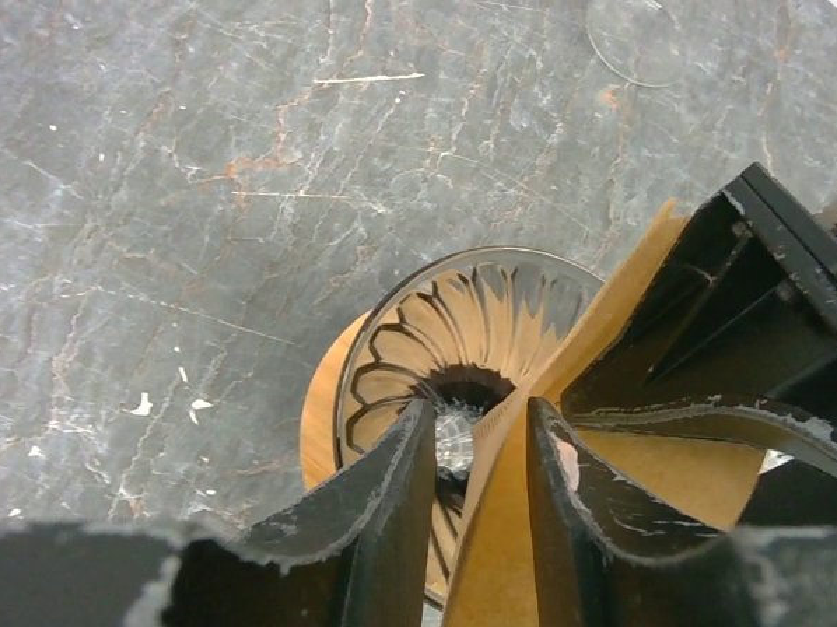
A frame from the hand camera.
Question: Robot, is the brown paper coffee filter at (701, 476) under 0.1 meters from your finger tips? Return a boolean.
Answer: True

